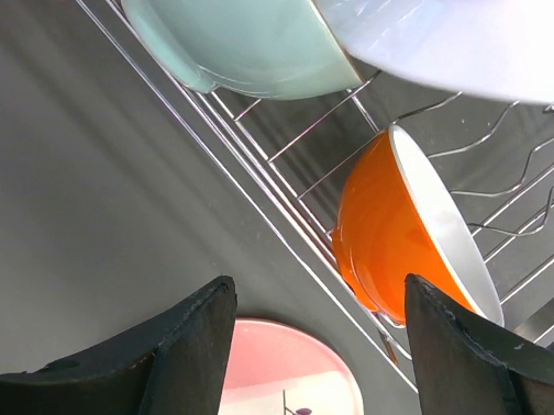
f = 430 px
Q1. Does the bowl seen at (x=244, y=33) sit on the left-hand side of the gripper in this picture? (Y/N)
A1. Y.

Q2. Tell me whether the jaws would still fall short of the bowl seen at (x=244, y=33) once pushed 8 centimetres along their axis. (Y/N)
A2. N.

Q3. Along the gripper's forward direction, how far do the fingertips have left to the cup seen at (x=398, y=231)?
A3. ~2.7 centimetres.

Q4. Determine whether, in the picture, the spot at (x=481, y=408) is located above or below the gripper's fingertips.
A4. Below.

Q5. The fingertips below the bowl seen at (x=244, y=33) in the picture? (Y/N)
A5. Y.

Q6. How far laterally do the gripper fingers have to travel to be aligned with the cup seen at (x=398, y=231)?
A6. 3.1 centimetres to the right.

